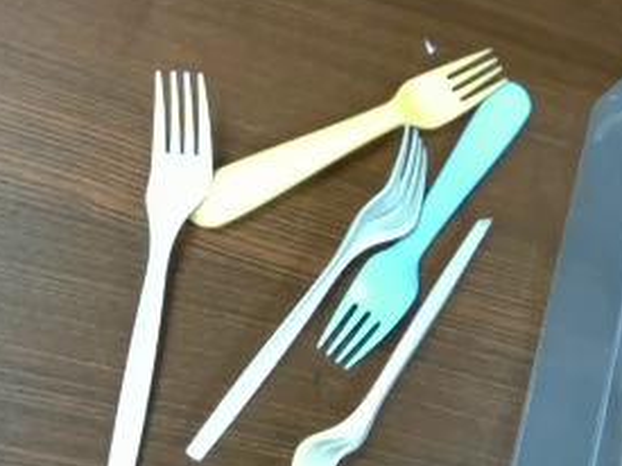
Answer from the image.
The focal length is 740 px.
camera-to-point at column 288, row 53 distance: 33.2 centimetres
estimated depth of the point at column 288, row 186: 30.7 centimetres
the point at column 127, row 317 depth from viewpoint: 28.8 centimetres
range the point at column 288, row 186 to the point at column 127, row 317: 8.4 centimetres
